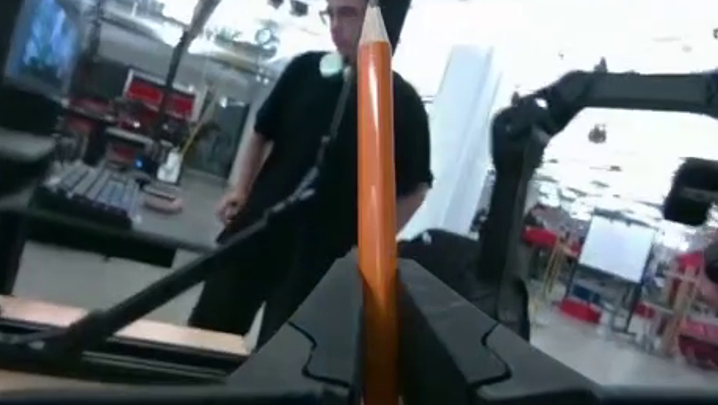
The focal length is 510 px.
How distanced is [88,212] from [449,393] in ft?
2.88

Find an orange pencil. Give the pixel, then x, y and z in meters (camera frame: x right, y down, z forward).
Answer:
(375, 220), at (0.003, 0.004, 0.101)

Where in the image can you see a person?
(326, 142)

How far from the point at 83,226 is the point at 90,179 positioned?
0.21 metres

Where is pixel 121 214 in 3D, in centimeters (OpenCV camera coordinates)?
(-40.5, 2.0, 84.3)

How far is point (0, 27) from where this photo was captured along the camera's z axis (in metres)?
0.41

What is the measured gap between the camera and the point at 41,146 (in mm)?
907

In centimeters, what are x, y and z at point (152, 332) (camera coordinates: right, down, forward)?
(-25.4, 15.9, 61.3)

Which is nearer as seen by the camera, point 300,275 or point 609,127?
point 300,275

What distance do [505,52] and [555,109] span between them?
3379mm

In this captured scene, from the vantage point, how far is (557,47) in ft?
13.60

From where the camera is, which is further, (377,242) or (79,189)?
(79,189)

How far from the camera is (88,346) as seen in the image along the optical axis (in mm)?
479

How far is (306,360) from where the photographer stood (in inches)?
2.53

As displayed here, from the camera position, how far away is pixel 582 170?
4.77 meters

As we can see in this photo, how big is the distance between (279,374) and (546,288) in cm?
517.5

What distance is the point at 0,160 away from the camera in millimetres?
749

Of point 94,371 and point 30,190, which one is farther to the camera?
point 30,190

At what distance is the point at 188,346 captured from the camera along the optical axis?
1.917 ft
